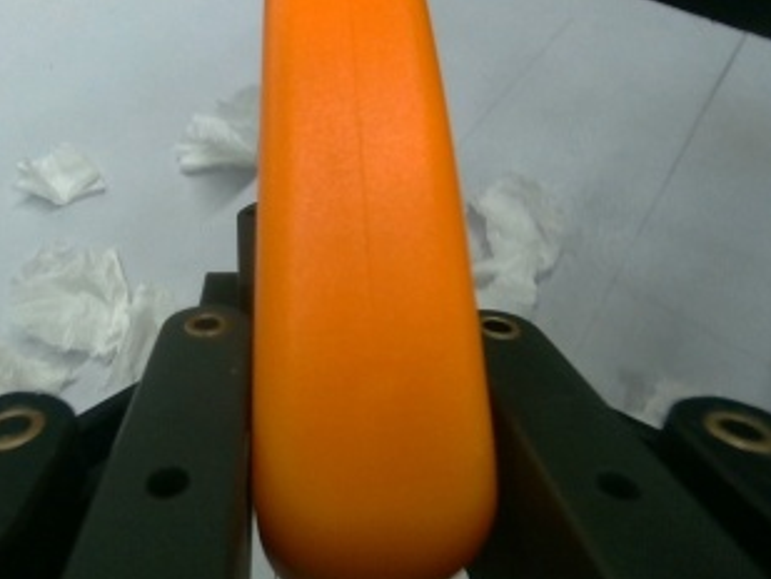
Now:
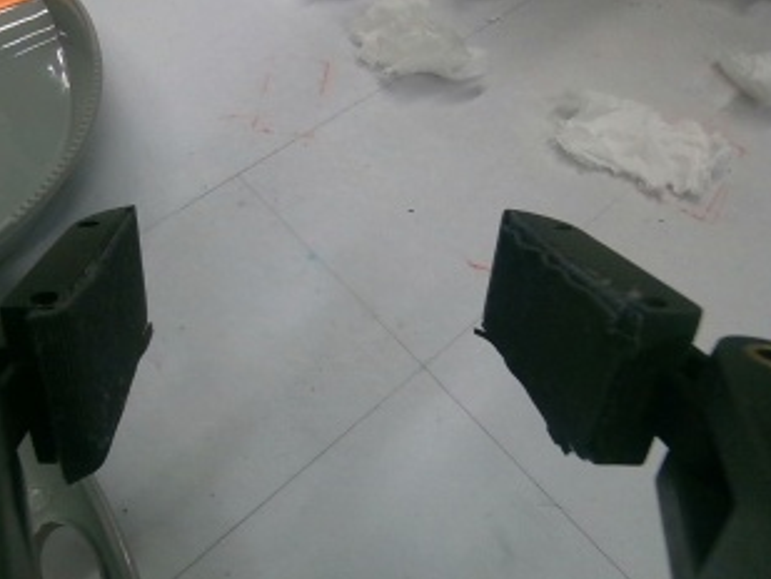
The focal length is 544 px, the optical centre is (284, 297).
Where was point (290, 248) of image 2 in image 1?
out of view
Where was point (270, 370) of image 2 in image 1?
out of view
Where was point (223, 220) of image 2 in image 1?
out of view
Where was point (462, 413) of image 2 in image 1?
out of view
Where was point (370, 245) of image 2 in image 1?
out of view
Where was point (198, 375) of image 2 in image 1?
out of view
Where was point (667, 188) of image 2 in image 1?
out of view
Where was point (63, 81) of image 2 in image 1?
out of view
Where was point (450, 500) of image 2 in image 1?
out of view
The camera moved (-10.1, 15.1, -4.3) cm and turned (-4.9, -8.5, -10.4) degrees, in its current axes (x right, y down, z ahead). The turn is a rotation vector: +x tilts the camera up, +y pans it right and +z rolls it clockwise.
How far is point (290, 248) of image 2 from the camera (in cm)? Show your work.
In image 1: out of view, so can't triangulate
Estimated depth ≈ 18.2 cm
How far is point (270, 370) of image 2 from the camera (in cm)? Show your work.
In image 1: out of view, so can't triangulate
Estimated depth ≈ 16.2 cm
